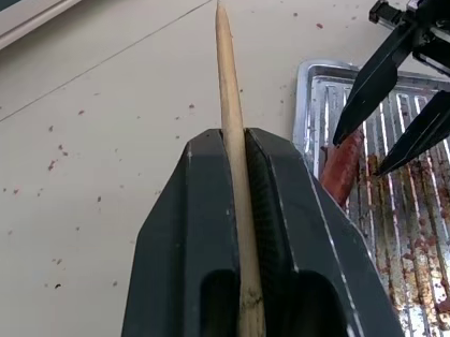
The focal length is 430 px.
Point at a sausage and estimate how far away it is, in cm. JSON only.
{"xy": [338, 175], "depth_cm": 23.6}
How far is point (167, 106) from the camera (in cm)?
30.6
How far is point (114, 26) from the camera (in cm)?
39.9
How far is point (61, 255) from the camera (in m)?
0.221
